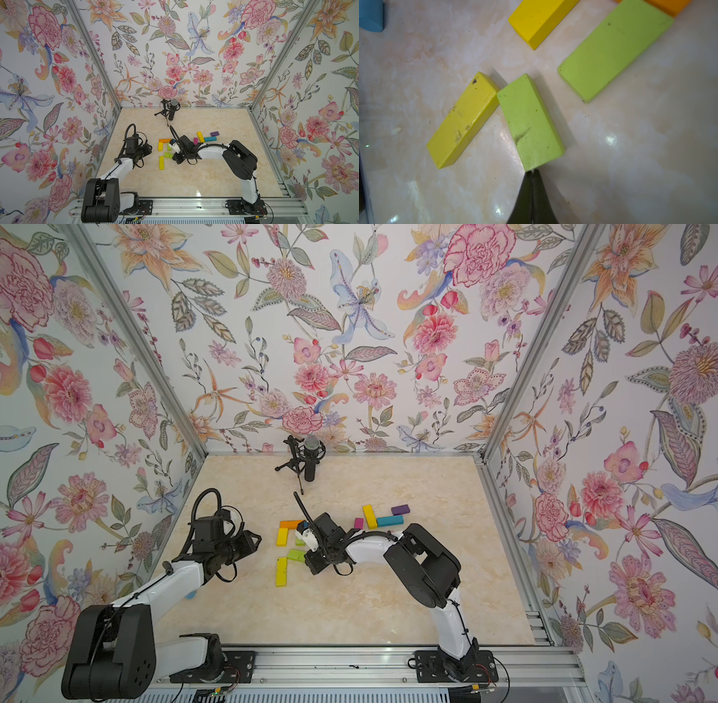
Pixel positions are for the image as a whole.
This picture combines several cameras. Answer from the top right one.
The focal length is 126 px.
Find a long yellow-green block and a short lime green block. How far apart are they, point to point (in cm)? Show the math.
Long yellow-green block: at (464, 119), depth ≈ 11.1 cm
Short lime green block: at (529, 121), depth ≈ 8.6 cm
Difference across the image ≈ 6.0 cm
Depth difference = 11.1 - 8.6 = 2.5 cm
Straight-line distance = √(difference across the image² + depth difference²) = √(6.0² + 2.5²) = 6.5 cm
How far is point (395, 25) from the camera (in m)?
0.201
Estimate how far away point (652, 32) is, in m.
0.070
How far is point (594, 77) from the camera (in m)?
0.078
